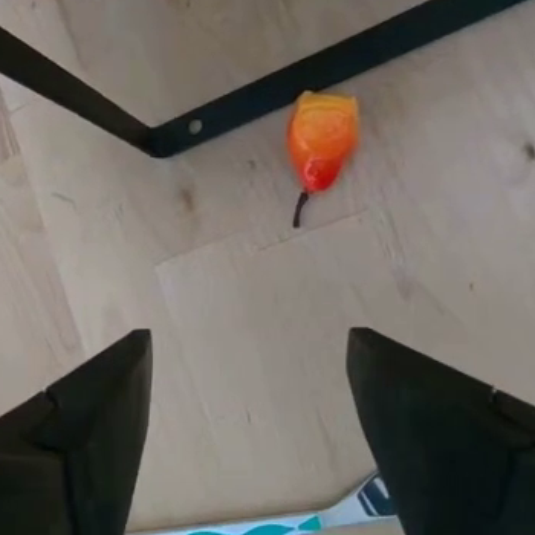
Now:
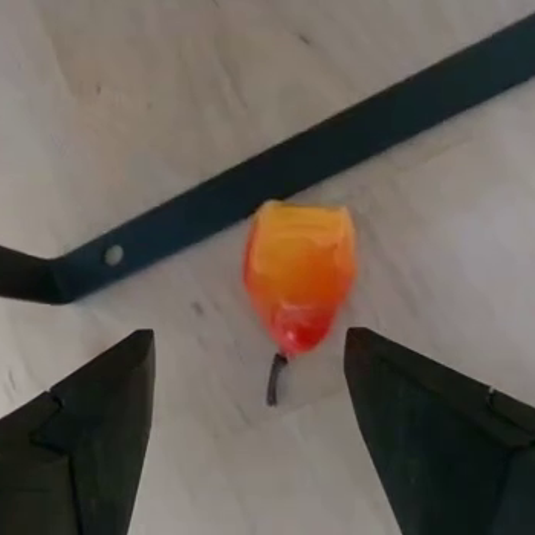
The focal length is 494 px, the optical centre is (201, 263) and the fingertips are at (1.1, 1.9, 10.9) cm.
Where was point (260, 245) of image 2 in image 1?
[299, 118]
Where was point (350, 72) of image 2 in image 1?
[369, 2]
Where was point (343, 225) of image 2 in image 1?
[353, 108]
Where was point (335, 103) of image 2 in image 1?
[355, 26]
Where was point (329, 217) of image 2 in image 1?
[344, 103]
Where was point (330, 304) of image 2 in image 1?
[340, 160]
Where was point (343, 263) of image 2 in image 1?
[350, 133]
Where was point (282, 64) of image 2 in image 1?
out of view
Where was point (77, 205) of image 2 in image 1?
[169, 90]
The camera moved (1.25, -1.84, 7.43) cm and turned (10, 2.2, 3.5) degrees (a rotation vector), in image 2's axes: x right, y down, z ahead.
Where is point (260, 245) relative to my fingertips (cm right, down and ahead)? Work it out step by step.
In image 1: (299, 118)
Lens distortion: small
Corrected for the turn = (299, 118) rotated by (-10, -2.2, -3.5) degrees = (270, 204)
Parallax in y = 204 − 245 = -41 px
Pixels from centre = 204 − 263 = -59 px
Depth = (focal length × move down − pixels from centre × move ahead) / parallax = (494 × (-1.84) − (-59) × 7.43) / (-41) = (-908.96 − (-438.37)) / (-41) = -470.59 / (-41) = 11.5 cm
Right of the camera = (x − centre x) × depth / focal length = (260 − 201) × 11.5 / 494 = 1.4 cm
Down from the camera = (y − centre y) × depth / focal length = (245 − 263) × 11.5 / 494 = -0.4 cm
Offset = (right, down, depth) − fingertips = (1.4, -0.4, 11.5) − (1.1, 1.9, 10.9) = (0.3, -2.3, 0.6) cm
Is that point where the fingertips would close? no
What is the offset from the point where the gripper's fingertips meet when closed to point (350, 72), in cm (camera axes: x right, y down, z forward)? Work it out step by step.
In image 1: (369, 2)
Lens distortion: small, but the point shifts too little to triangulate reliably
Depth ≈ 13.4 cm
Right of the camera = (x − centre x) × depth / focal length = (350 − 201) × 13.4 / 494 = 4.0 cm
Down from the camera = (y − centre y) × depth / focal length = (72 − 263) × 13.4 / 494 = -5.2 cm
Offset = (right, down, depth) − fingertips = (4.0, -5.2, 13.4) − (1.1, 1.9, 10.9) = (2.9, -7.1, 2.5) cm
Is that point where the fingertips would close? no
